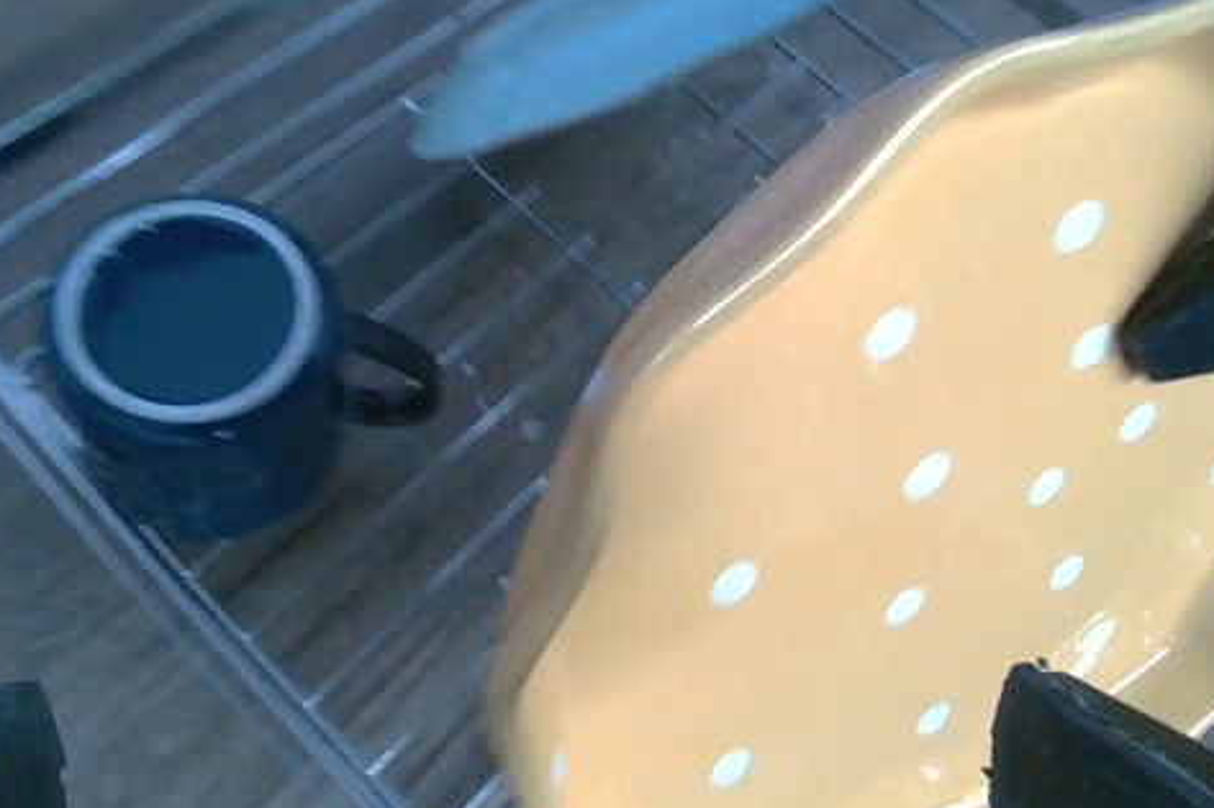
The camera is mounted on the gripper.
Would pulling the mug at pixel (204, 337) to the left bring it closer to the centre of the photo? no
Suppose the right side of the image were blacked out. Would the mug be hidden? no
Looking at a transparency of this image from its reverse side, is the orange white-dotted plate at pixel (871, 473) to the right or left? left
